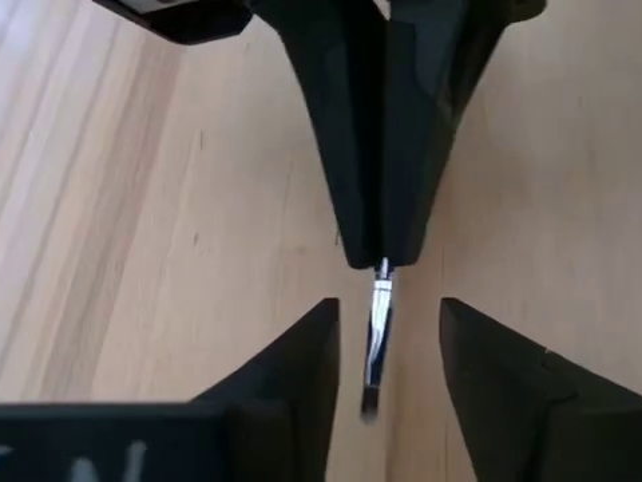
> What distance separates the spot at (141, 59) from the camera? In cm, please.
23.8
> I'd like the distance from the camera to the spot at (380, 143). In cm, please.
10.3
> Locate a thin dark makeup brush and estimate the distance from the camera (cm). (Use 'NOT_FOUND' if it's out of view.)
(377, 334), 10.0 cm
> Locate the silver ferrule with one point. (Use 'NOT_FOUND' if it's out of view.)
(381, 273)
